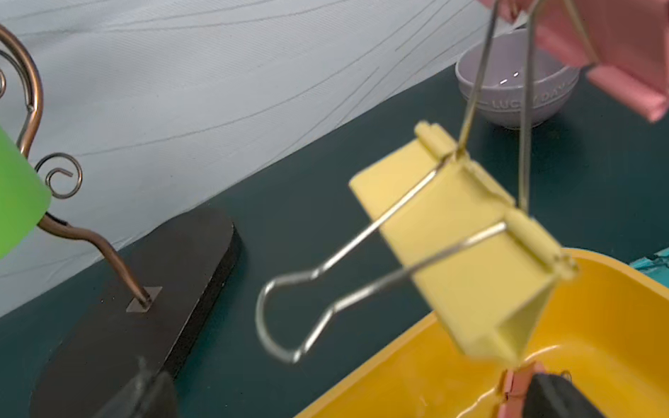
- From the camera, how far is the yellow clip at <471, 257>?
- about 9.7 centimeters
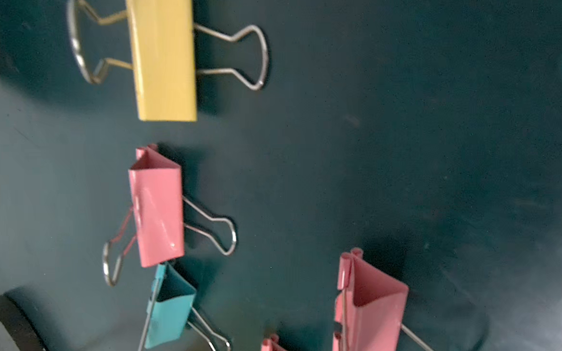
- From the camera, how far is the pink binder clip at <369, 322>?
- about 9.8 centimeters
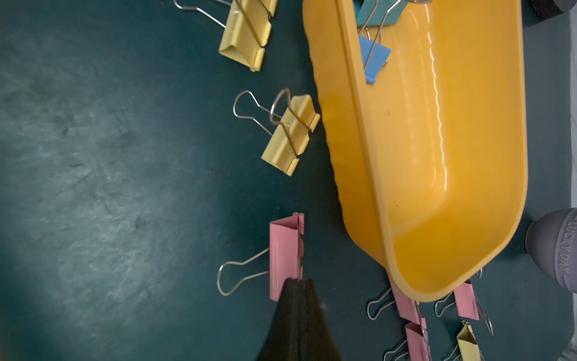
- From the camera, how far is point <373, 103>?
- about 18.9 centimeters
